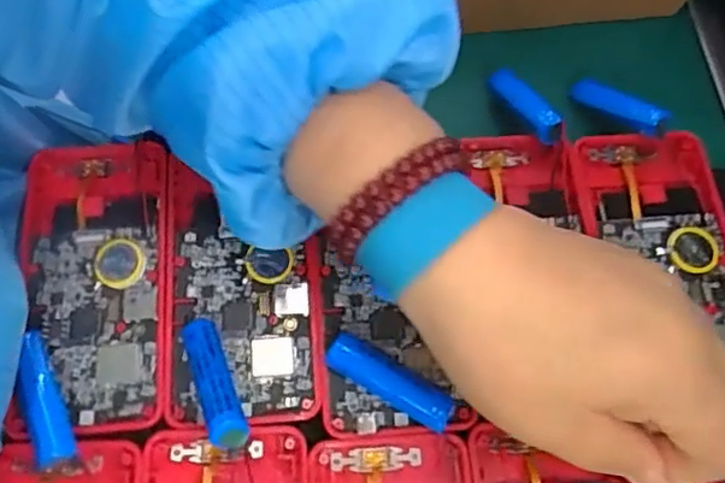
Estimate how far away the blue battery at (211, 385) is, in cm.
26.0
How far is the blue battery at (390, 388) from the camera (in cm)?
27.3
